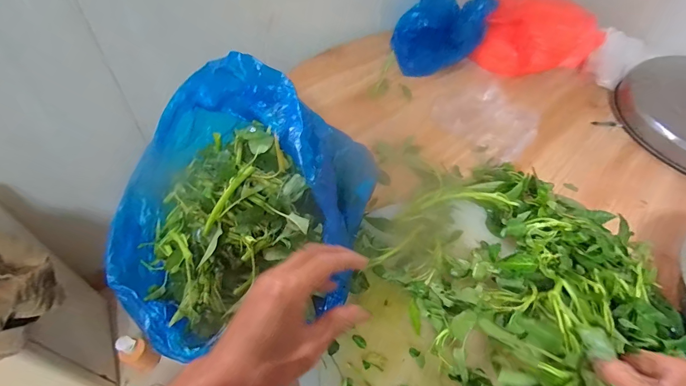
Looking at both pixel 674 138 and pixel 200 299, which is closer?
pixel 200 299

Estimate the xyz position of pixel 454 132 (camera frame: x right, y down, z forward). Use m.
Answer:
(0.233, -0.126, 0.719)

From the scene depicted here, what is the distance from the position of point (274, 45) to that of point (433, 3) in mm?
435

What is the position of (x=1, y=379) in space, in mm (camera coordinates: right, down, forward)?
(-747, 409, 807)

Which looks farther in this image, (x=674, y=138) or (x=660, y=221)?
(x=674, y=138)

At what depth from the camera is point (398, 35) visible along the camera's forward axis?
35.67 inches

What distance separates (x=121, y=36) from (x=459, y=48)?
80.1 cm

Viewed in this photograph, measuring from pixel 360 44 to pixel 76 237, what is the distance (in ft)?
3.039

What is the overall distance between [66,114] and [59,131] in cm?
7.4

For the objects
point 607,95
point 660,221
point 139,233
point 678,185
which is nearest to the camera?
point 139,233

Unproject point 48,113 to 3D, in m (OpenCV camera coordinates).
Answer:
(-0.811, -0.220, 0.993)

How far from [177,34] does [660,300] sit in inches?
41.02

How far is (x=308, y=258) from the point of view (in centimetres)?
29.9

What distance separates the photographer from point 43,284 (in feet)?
2.092

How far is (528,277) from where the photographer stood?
0.435 metres

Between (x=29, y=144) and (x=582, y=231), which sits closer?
(x=582, y=231)

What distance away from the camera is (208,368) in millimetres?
267

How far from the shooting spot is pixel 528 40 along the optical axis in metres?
0.806

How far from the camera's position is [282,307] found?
0.884ft

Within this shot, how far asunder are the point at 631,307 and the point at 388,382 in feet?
0.934

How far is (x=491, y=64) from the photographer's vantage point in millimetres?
872

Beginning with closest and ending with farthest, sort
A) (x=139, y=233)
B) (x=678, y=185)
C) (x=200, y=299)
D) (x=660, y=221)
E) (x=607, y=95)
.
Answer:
1. (x=200, y=299)
2. (x=139, y=233)
3. (x=660, y=221)
4. (x=678, y=185)
5. (x=607, y=95)

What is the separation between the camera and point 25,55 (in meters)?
0.784
